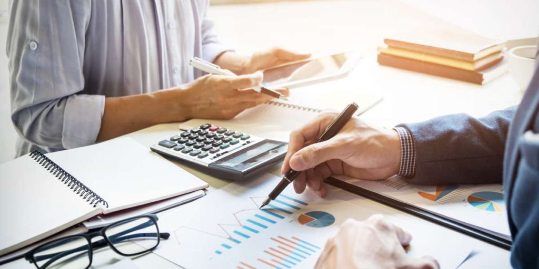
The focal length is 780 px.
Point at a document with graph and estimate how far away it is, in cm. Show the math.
Pixel: (448, 202)
Endpoints: (338, 176), (506, 215)
Span in pixels = √((506 − 338)² + (215 − 176)²) = 172 px
Real span ≈ 19.4 cm
Depth = focal length × real span ÷ span in pixels = 780 × 19.4 ÷ 172 = 88.0 cm
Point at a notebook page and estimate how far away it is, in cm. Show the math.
Pixel: (127, 174)
Endpoints: (47, 155), (206, 186)
Span in pixels = √((206 − 47)² + (186 − 155)²) = 162 px
Real span ≈ 19.4 cm
Depth = focal length × real span ÷ span in pixels = 780 × 19.4 ÷ 162 = 93.4 cm
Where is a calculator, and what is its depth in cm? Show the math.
Pixel: (222, 151)
Endpoints: (151, 146), (283, 157)
Span in pixels = √((283 − 151)² + (157 − 146)²) = 132 px
Real span ≈ 16.6 cm
Depth = focal length × real span ÷ span in pixels = 780 × 16.6 ÷ 132 = 98.1 cm
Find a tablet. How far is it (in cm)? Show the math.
Pixel: (310, 71)
Endpoints: (262, 81), (360, 59)
Span in pixels = √((360 − 262)² + (81 − 59)²) = 100 px
Real span ≈ 15.8 cm
Depth = focal length × real span ÷ span in pixels = 780 × 15.8 ÷ 100 = 123.2 cm
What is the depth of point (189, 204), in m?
0.889
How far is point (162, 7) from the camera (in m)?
1.279
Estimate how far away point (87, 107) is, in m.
1.129
